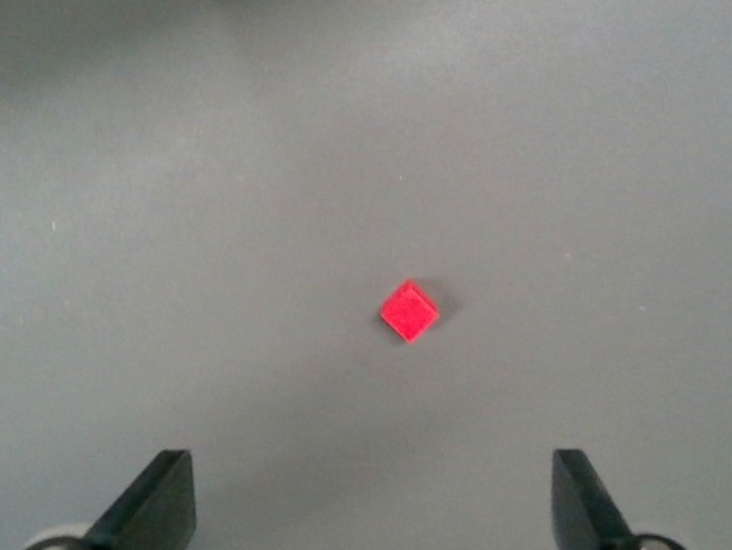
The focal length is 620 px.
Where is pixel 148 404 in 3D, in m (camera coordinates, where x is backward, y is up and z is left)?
(-0.586, -0.120, 0.201)

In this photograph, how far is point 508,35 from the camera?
20.13 inches

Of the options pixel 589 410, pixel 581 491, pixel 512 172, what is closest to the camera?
pixel 581 491

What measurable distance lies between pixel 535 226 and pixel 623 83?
14.5 centimetres

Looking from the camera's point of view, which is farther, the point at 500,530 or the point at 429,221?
the point at 500,530

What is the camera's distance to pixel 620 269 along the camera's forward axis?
548 mm

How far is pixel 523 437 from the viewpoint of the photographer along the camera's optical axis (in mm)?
582

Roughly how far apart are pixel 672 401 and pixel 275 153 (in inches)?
17.11

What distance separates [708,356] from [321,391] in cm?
36.5

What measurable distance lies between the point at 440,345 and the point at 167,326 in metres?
0.250

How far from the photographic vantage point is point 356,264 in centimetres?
55.5

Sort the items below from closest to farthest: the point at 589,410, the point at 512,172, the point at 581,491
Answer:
the point at 581,491
the point at 512,172
the point at 589,410

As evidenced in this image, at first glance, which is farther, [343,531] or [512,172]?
[343,531]

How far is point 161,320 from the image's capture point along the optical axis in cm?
56.9

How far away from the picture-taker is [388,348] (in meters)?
0.569

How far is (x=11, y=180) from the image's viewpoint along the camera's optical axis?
0.549 m

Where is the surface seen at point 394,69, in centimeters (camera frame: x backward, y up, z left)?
(-52.0, 17.6, -2.5)

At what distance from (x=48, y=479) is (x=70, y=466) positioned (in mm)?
26

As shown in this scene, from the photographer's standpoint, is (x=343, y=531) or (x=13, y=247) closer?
(x=13, y=247)

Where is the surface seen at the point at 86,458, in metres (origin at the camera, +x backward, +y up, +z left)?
(-0.599, -0.173, 0.263)

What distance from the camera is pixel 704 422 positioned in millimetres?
573

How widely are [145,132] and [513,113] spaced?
12.59 inches

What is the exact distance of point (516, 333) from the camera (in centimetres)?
56.3
